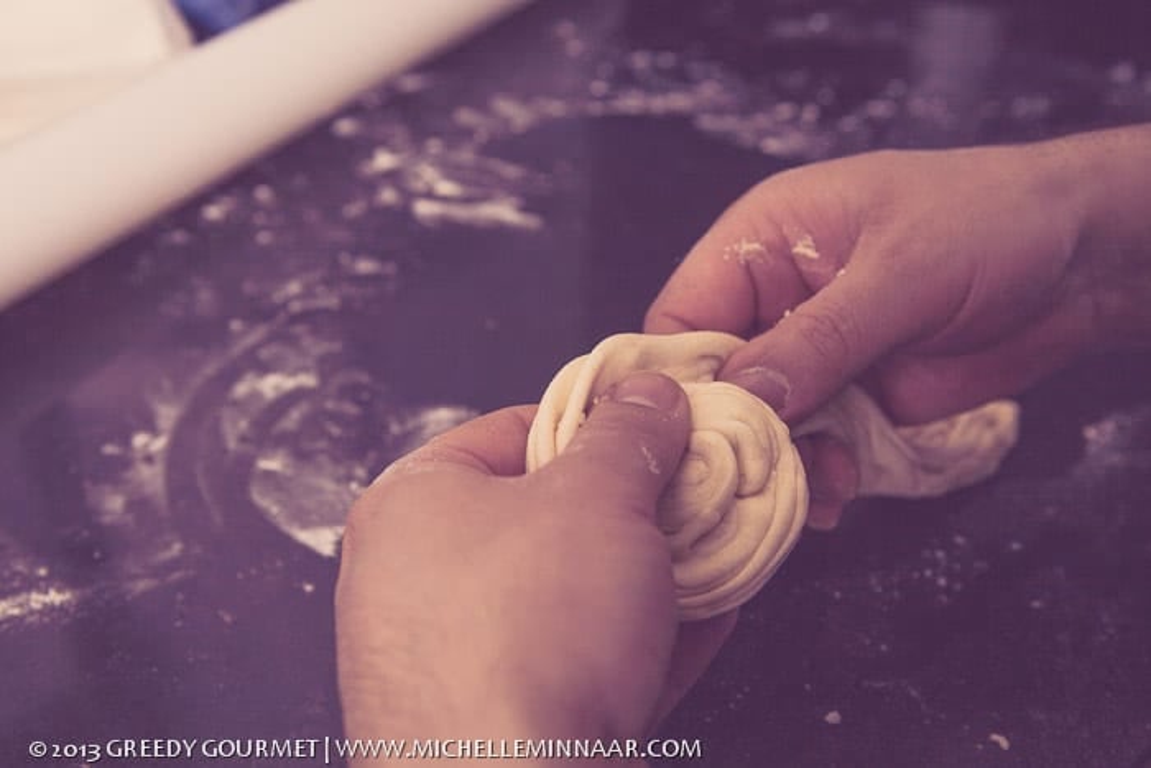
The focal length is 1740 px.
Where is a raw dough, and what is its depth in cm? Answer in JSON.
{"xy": [758, 459], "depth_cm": 50.3}
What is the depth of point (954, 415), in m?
0.625
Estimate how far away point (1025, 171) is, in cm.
58.2
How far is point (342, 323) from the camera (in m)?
0.681
